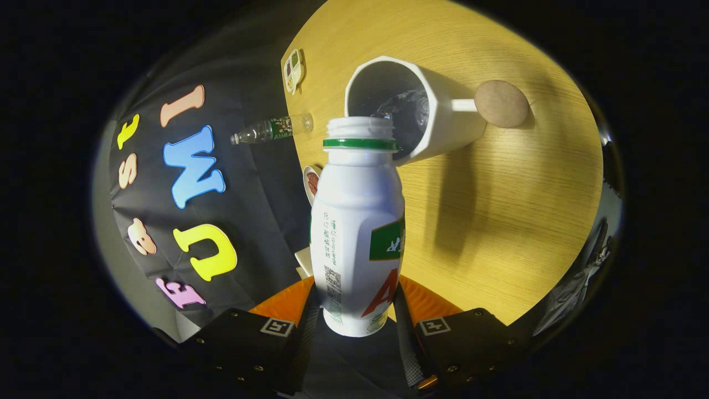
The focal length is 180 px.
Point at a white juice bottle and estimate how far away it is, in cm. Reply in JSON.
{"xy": [358, 204], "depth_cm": 8.1}
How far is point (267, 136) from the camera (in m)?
0.398
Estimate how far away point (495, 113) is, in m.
0.051
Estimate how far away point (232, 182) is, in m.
0.616
